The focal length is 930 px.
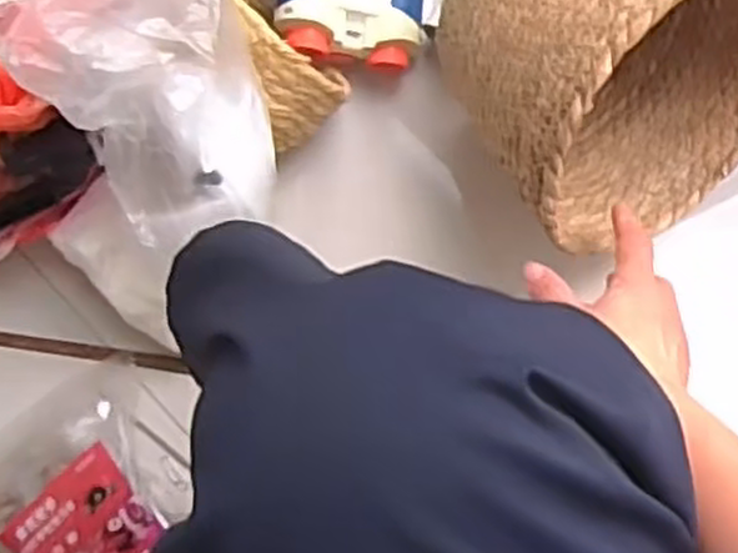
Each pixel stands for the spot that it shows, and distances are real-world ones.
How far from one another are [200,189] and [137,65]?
101 millimetres

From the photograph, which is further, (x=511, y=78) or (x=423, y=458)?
(x=511, y=78)

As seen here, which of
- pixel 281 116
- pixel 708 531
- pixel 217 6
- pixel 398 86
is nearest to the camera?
pixel 708 531

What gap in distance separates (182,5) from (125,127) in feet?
0.25

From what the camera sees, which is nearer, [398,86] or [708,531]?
[708,531]

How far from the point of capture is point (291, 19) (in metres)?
0.64

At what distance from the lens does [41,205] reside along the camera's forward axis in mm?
659

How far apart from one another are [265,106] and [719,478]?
1.132 ft

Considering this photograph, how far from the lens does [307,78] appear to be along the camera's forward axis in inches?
23.68

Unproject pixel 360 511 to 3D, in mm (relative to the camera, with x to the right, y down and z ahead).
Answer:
(-2, 65, 266)

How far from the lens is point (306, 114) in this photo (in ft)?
2.05

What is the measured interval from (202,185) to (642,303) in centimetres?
26.7

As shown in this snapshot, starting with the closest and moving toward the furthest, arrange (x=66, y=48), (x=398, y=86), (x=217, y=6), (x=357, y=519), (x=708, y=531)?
1. (x=357, y=519)
2. (x=708, y=531)
3. (x=66, y=48)
4. (x=217, y=6)
5. (x=398, y=86)

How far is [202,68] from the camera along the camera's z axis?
514 millimetres

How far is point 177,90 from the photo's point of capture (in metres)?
0.51

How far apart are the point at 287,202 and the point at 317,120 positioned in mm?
178

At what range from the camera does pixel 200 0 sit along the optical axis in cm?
51.2

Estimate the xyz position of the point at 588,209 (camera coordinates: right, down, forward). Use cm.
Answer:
(14.8, -4.6, 61.9)

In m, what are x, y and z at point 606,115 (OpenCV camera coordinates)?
(0.171, -0.116, 0.657)

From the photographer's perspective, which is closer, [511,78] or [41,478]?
[511,78]

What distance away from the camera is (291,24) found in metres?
0.64

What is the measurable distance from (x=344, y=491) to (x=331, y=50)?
0.45m

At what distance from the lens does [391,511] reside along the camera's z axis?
0.27m
